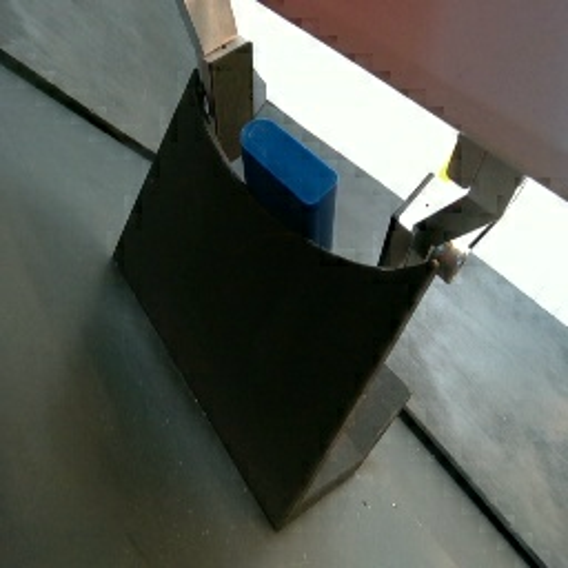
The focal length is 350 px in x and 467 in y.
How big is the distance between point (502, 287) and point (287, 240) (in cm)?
36.3

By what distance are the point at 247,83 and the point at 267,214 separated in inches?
2.10

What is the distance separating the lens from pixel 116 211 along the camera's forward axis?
0.681 ft

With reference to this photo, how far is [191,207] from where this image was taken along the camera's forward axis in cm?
14.1

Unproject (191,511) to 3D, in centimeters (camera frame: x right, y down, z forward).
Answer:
(-2.2, 4.4, 9.0)

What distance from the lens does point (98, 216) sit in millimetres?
185

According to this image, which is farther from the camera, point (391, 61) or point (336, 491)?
point (336, 491)

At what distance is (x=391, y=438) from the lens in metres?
0.245

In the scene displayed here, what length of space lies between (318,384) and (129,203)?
0.187 m

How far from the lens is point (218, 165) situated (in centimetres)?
13.6

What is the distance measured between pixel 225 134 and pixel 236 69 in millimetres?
20

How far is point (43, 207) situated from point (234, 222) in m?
0.091

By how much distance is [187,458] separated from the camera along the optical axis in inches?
4.01

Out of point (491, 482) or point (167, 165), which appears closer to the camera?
point (167, 165)

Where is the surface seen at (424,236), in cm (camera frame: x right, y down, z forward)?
(4.3, -1.1, 10.1)

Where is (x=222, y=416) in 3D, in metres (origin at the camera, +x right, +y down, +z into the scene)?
(-0.019, 0.034, 0.120)

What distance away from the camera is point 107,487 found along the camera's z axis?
0.079 meters

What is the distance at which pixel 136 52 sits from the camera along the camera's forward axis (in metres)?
0.371

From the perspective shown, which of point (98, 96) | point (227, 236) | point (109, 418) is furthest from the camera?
point (98, 96)

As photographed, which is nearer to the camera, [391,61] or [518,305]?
[391,61]

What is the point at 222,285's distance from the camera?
5.03 inches

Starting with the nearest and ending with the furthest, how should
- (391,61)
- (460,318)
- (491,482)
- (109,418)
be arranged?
(391,61) → (109,418) → (491,482) → (460,318)

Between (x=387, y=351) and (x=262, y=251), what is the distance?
4.8 cm
